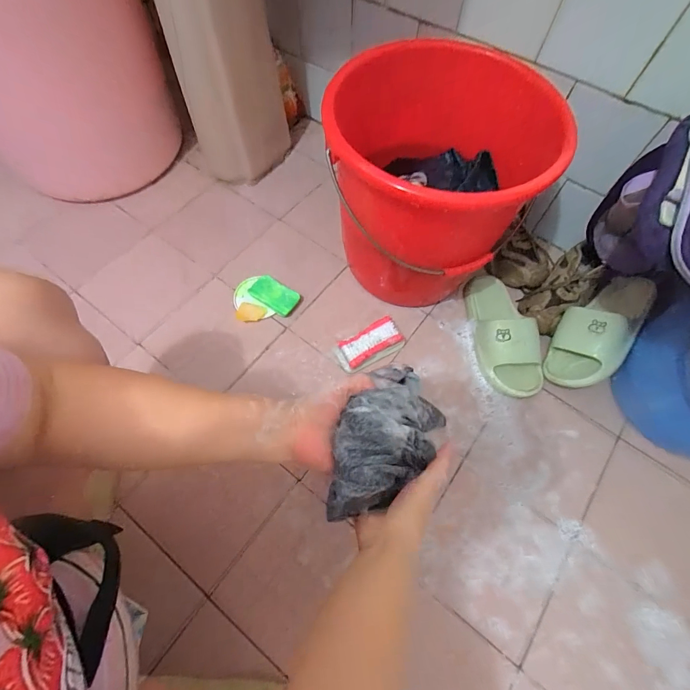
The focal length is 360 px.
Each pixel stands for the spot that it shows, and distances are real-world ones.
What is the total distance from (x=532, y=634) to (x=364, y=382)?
0.472 meters

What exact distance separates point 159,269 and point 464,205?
0.617m

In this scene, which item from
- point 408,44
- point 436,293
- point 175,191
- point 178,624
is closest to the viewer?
point 178,624

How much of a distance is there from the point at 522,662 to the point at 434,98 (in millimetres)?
911

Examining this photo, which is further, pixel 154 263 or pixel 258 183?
pixel 258 183

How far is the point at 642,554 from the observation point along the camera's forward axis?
1.859 feet

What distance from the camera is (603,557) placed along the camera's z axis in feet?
1.829

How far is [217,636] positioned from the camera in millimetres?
489

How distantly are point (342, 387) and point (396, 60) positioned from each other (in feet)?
1.775

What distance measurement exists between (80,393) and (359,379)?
24.0cm

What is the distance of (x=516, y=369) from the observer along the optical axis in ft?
2.128

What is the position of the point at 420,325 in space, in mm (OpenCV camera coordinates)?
(151, -39, 715)

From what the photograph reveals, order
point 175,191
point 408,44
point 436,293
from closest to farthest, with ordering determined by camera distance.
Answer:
point 408,44, point 436,293, point 175,191

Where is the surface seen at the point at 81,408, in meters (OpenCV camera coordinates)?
(-0.201, 0.049, 0.272)

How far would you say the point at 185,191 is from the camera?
0.840 m

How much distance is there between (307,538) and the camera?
55.5 centimetres

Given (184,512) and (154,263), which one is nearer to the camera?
(184,512)

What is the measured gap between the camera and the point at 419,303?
2.364 feet

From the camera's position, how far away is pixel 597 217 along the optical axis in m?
0.603

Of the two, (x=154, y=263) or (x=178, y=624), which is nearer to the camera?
(x=178, y=624)

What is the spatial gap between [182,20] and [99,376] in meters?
0.737

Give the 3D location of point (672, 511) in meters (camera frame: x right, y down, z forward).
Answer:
(0.542, 0.275, 0.591)

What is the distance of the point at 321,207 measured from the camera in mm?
904
